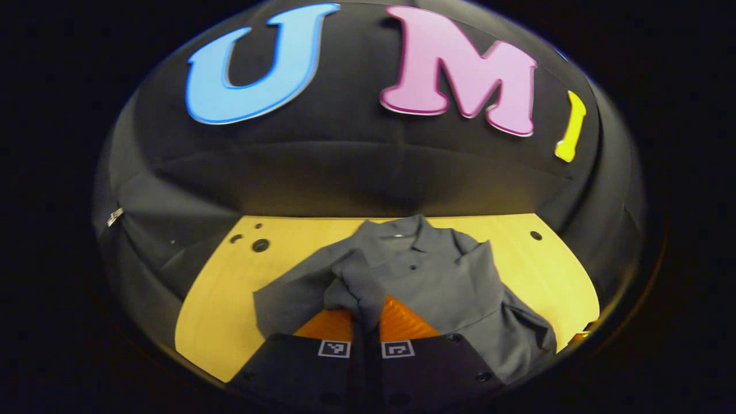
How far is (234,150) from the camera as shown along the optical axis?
0.30 metres

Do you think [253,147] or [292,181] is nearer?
[253,147]

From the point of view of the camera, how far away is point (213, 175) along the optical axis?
338 mm

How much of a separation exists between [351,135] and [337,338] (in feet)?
1.08

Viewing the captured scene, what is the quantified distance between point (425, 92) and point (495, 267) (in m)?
0.42

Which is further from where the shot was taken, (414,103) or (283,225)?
(283,225)

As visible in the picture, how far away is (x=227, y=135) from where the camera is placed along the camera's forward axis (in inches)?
10.56

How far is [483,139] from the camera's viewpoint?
0.30 metres

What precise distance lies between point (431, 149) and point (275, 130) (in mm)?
303

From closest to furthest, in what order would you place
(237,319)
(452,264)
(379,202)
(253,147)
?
(237,319), (253,147), (452,264), (379,202)

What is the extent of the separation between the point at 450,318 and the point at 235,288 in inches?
16.81

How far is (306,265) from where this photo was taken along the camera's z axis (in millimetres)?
349

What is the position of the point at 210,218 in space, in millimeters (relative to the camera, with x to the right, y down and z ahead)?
(-512, 25, 440)

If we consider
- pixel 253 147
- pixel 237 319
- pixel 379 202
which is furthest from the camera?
pixel 379 202

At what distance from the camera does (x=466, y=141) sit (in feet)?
1.01

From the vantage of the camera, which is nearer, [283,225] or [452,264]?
[452,264]

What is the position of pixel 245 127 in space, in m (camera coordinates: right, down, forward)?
(-0.235, -0.186, 0.263)

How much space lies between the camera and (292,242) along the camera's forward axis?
425mm

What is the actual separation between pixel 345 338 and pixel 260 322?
0.27 meters

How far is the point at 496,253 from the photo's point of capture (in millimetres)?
371

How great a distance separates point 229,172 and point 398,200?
1.405 feet

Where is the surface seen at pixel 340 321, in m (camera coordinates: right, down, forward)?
(-0.017, 0.079, 0.098)

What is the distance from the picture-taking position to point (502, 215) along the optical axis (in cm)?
51.4
